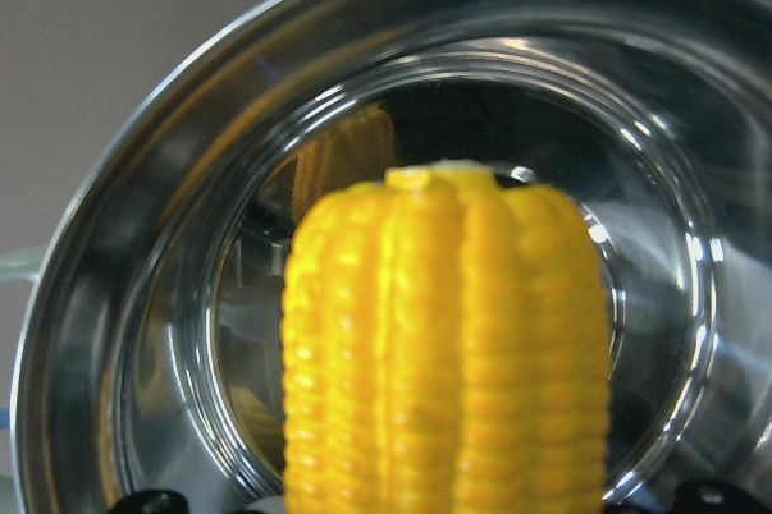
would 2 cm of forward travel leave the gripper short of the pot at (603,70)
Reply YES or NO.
YES
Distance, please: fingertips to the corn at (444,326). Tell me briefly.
About 7.7 cm.
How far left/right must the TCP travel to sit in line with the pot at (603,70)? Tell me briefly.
6.2 cm to the right.
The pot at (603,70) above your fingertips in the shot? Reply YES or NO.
YES.
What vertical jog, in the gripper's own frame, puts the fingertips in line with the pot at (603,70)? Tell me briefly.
11.1 cm up.
